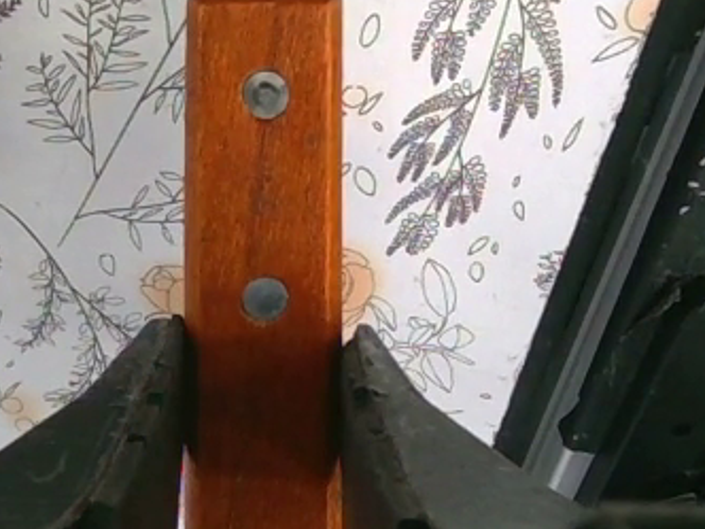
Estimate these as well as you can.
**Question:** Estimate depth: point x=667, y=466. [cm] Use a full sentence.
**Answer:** The depth of point x=667, y=466 is 29.2 centimeters.

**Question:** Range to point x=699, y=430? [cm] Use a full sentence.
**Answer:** The camera sees point x=699, y=430 at a depth of 28.5 centimeters.

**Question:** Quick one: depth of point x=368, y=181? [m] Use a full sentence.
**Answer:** Point x=368, y=181 lies at roughly 0.227 meters from the camera.

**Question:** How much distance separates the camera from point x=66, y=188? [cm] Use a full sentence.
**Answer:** In camera coordinates, point x=66, y=188 has a depth of 22.1 centimeters.

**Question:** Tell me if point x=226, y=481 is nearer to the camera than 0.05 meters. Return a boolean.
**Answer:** False

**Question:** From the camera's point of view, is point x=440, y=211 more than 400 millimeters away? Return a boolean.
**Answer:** False

